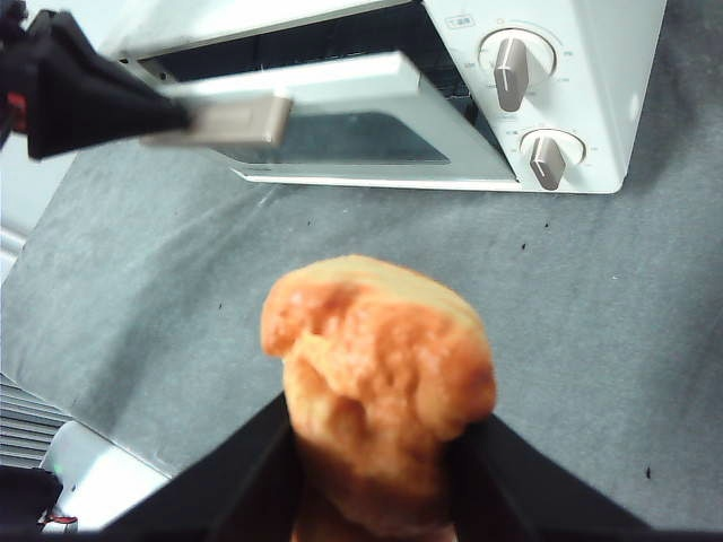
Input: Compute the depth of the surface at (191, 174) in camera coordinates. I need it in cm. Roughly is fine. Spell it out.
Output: sixty-four centimetres
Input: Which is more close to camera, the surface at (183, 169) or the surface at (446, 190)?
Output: the surface at (446, 190)
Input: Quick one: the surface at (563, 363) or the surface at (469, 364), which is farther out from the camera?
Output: the surface at (563, 363)
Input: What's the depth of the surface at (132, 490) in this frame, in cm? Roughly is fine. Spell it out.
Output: forty-seven centimetres
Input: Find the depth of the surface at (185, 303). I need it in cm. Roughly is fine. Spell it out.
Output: fifty-four centimetres
